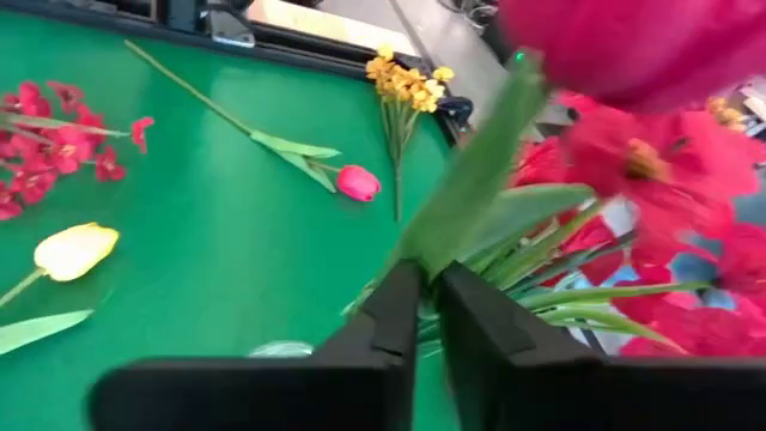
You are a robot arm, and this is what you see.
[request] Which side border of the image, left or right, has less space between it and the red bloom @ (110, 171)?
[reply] left
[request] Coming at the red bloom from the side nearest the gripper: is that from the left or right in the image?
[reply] right
